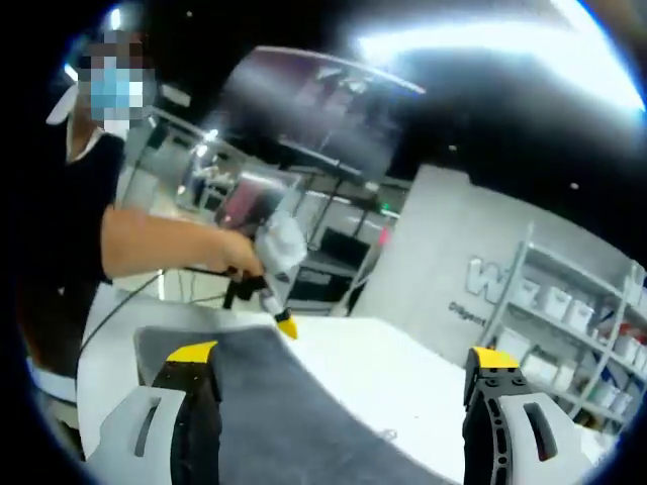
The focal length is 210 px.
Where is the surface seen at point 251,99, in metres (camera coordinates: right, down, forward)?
(-0.247, -0.438, 0.465)

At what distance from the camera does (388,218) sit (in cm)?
367.4

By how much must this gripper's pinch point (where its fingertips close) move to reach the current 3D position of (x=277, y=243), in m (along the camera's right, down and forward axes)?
(-0.100, -0.068, 0.183)

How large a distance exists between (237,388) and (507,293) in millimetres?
2056

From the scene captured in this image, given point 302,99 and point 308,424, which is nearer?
point 308,424

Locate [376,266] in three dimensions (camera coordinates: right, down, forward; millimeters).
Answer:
(518, 192, 2799)

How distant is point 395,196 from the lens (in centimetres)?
367.1

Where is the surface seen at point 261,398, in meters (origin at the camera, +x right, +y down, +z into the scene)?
(-0.125, 0.242, 0.277)

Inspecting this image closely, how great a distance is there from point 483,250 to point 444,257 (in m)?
0.528

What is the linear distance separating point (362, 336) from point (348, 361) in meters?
0.230

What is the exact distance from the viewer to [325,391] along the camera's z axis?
37.0 cm

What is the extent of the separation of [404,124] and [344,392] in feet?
2.136

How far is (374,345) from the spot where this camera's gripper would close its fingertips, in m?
0.676

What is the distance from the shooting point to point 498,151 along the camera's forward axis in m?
1.680

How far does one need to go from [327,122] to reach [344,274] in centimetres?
230.9

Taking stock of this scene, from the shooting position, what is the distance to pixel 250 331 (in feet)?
1.504

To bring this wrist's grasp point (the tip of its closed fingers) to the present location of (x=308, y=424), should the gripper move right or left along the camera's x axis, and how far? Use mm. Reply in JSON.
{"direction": "left", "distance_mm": 57}

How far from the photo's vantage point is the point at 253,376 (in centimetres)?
32.0

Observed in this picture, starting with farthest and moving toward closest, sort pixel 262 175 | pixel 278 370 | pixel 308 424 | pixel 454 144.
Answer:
pixel 454 144 → pixel 262 175 → pixel 278 370 → pixel 308 424

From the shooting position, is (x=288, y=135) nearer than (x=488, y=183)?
Yes

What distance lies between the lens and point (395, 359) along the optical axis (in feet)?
2.195

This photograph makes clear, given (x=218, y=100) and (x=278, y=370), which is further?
(x=218, y=100)

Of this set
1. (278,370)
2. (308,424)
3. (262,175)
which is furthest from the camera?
(262,175)

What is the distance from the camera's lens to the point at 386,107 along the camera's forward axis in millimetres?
456

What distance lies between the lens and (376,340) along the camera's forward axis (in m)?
0.788

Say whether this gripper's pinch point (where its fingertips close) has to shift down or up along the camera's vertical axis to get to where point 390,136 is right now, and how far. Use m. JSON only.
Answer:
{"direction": "up", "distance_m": 0.339}

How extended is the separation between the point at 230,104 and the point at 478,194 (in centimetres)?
286.5
